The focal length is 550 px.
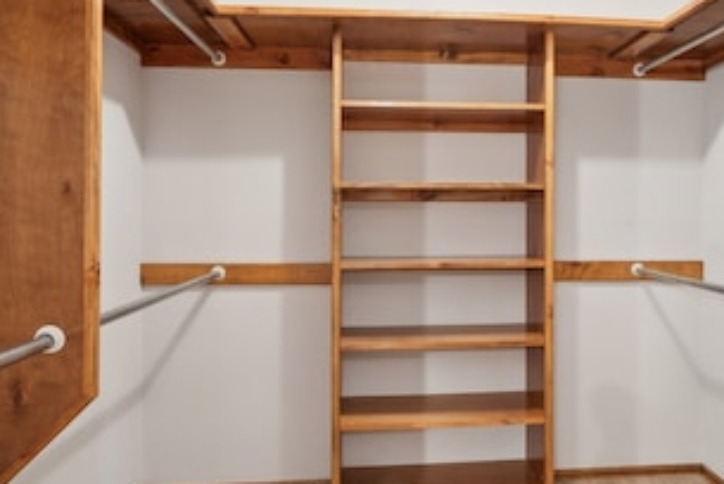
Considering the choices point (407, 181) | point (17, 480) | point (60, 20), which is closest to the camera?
point (60, 20)

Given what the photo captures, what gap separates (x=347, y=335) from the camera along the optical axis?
254 cm

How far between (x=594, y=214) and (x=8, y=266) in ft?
7.72

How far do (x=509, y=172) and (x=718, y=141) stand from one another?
3.37ft

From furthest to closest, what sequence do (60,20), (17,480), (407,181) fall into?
(407,181)
(17,480)
(60,20)

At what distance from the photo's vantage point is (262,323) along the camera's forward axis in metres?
2.74

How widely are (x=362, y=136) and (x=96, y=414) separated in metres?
1.57

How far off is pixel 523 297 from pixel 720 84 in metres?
1.41

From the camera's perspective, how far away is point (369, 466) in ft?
8.92

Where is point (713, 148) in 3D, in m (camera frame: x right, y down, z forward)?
(1.75, -0.46, 2.50)

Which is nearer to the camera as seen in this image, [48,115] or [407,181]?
[48,115]

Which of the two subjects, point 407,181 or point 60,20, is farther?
point 407,181

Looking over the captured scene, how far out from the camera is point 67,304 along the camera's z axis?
1.33 meters

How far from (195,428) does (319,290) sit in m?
0.85

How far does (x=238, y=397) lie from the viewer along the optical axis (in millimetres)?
2764

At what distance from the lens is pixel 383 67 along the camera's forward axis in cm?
259

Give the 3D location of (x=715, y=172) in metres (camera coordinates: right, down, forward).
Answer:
(1.74, -0.35, 2.49)

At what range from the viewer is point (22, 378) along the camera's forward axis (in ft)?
4.43

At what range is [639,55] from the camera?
2474 mm

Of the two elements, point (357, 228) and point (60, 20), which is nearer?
point (60, 20)

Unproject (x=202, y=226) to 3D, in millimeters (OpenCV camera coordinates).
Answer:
(-710, -86, 2715)

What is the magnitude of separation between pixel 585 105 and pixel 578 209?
0.52 m

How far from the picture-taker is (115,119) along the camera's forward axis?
7.82 ft
